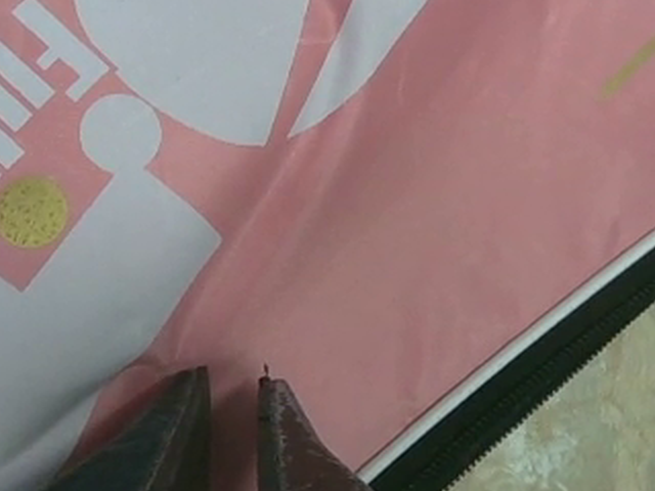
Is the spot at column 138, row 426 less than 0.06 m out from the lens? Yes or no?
no
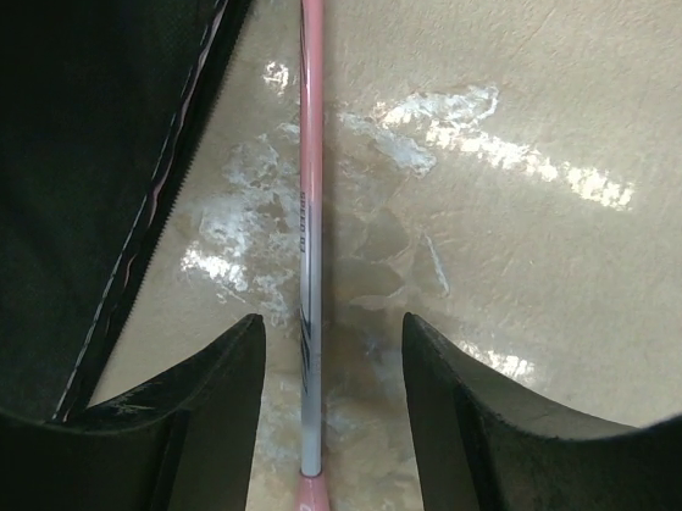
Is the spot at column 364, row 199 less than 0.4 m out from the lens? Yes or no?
yes
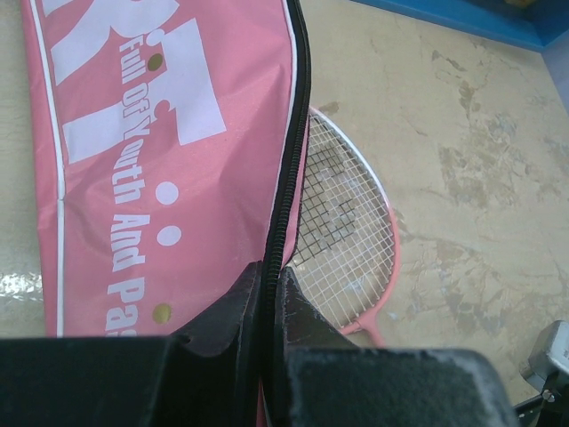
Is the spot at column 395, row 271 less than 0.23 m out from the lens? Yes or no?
no
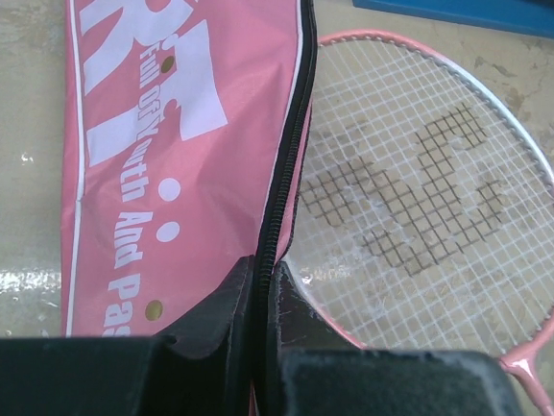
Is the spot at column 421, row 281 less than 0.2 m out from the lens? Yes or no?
no
